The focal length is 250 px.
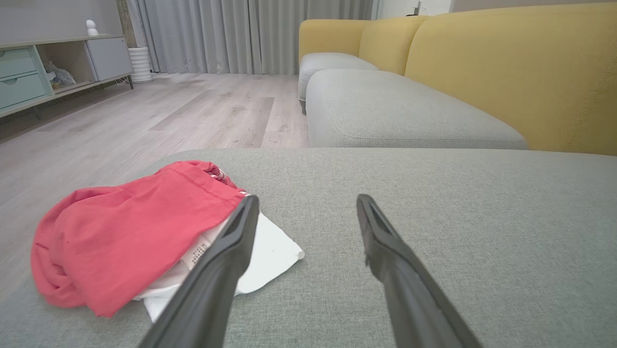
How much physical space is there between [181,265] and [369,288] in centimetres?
15.8

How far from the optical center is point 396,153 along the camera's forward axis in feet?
1.453

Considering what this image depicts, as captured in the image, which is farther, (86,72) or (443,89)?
(86,72)

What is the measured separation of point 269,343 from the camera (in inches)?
6.45

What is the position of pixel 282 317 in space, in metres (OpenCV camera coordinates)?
(-0.020, 0.108, 0.178)

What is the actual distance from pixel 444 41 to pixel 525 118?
633 millimetres

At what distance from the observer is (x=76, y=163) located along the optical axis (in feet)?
3.746

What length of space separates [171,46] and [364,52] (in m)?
2.541

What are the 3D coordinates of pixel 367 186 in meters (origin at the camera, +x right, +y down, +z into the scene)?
(0.078, 0.017, 0.324)

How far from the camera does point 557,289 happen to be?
0.653 ft

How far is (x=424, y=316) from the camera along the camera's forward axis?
0.059m

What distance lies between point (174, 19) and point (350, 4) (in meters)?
2.224

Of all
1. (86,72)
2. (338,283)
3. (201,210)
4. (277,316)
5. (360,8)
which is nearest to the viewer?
(277,316)

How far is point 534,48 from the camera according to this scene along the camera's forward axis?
697mm

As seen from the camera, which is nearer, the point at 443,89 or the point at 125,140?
the point at 443,89

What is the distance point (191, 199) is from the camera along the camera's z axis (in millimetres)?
246

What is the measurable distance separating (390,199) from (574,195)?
0.259 m

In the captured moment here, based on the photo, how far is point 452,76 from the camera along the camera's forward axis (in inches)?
42.29

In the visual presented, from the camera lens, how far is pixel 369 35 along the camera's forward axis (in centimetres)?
225.1

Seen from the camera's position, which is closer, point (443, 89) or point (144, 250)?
point (144, 250)

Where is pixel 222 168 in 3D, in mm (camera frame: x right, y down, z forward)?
(-134, -9, 381)

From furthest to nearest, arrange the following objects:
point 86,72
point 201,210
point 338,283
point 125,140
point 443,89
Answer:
1. point 86,72
2. point 125,140
3. point 443,89
4. point 201,210
5. point 338,283

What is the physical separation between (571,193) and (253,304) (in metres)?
0.432
